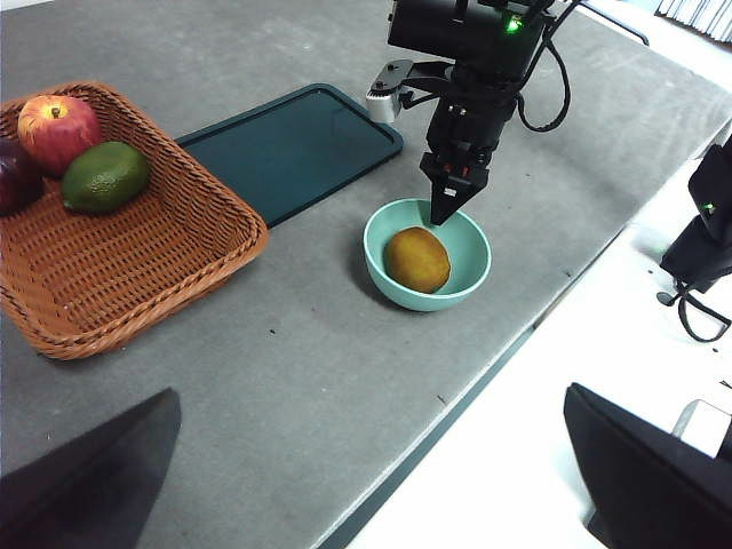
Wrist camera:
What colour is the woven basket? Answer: Brown
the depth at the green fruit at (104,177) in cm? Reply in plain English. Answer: The estimated depth of the green fruit at (104,177) from the camera is 46.4 cm.
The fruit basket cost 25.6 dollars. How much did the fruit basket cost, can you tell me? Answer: 25.6 dollars
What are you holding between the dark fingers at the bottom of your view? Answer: Nothing
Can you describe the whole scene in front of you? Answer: A grey tabletop holds a woven basket with some fruit in it, a dark flat tray and a small bowl with a rounded item inside. A black robot arm reaches down to the bowl from above. Beyond the table edge there is a bright white area with more dark equipment.
